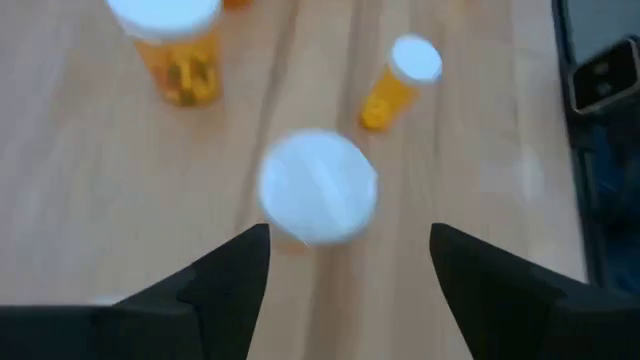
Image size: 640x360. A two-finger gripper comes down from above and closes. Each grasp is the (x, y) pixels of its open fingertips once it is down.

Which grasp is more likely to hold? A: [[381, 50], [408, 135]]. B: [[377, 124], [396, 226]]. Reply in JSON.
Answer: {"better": "A", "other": "misses"}

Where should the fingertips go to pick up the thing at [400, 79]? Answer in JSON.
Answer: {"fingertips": [[358, 67], [426, 117]]}

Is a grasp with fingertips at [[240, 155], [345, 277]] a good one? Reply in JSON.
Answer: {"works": true}

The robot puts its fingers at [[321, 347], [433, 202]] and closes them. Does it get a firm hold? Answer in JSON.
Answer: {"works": false, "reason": "misses"}

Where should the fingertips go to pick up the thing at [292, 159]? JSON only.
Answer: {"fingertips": [[247, 160], [368, 244]]}

